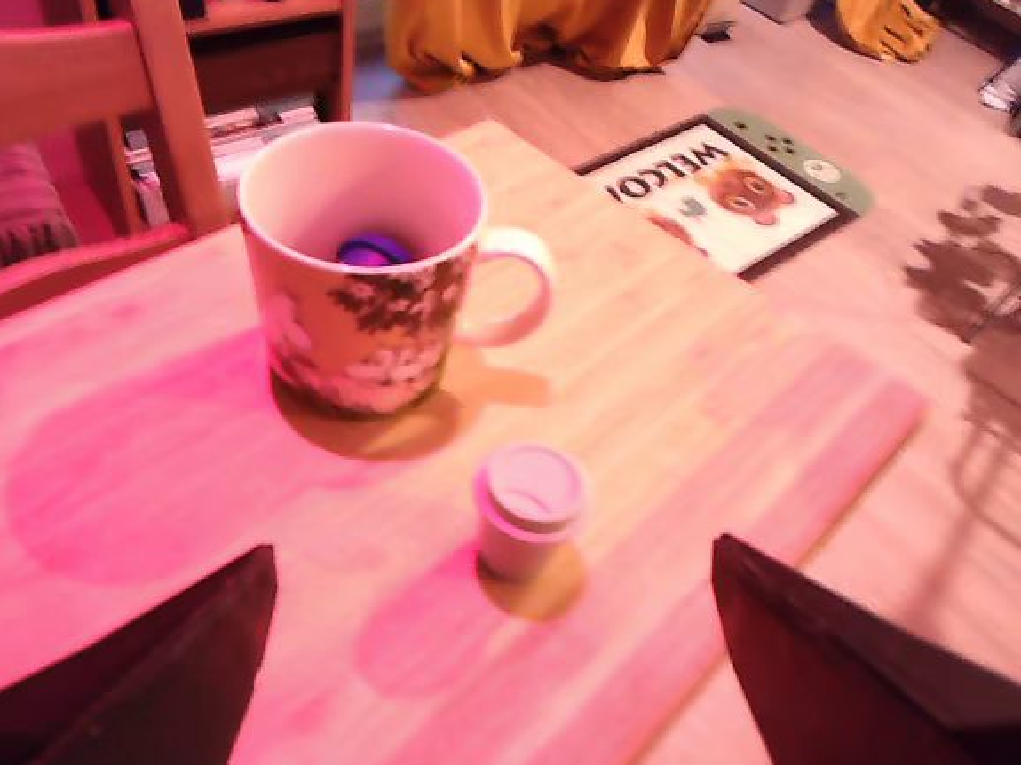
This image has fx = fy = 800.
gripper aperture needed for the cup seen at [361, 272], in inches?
It's about 3.7 inches across.
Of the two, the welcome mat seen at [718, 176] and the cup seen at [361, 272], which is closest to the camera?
The cup, it seems.
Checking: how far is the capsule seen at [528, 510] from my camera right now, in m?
0.234 metres or so.
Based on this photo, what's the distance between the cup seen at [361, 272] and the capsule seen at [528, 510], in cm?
approx 8.6 centimetres
